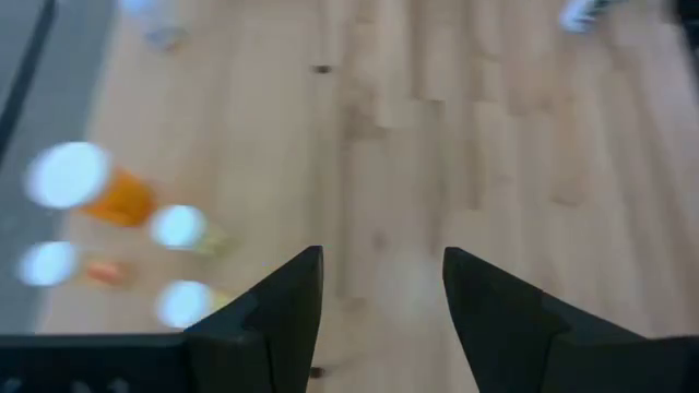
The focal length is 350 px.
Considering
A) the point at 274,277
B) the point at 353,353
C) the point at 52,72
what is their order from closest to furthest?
the point at 274,277, the point at 353,353, the point at 52,72

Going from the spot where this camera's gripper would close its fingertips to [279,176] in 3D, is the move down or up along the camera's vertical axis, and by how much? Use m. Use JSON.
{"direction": "up", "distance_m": 0.039}

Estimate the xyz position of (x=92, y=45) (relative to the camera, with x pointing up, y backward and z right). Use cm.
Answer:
(63.0, -142.4, -105.9)

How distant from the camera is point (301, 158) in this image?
297 mm

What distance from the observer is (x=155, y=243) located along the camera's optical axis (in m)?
0.274

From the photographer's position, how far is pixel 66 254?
0.209m

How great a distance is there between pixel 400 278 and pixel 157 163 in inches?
10.82

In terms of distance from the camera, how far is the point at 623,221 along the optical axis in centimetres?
43.3

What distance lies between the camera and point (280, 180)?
29.1 cm

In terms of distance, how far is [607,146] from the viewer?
46.5cm

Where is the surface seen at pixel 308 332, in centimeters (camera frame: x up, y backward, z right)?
(-3.2, -8.6, -1.1)

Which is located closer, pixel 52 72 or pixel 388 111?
pixel 388 111

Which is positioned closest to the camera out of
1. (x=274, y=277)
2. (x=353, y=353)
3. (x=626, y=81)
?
(x=274, y=277)

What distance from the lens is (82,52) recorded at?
141.5cm

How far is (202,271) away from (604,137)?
1.684 feet

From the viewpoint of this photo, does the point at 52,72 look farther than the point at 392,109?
Yes

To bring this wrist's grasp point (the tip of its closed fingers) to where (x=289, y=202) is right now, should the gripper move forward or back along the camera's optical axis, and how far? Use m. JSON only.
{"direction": "forward", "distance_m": 0.175}

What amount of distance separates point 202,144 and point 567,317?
0.298 meters

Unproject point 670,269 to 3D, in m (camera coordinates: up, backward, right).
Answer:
(-0.082, -0.415, 0.376)

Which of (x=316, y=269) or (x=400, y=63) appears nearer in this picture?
(x=316, y=269)

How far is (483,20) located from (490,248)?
1.136ft

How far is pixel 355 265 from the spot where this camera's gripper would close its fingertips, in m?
0.309

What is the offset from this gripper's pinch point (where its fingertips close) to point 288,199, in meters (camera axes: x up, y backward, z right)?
(0.020, -0.176, -0.061)

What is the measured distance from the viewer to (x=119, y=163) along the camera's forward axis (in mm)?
295

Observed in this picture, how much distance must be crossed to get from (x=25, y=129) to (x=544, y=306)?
1.797m

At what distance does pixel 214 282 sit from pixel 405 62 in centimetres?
39.4

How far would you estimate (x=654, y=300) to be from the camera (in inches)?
15.87
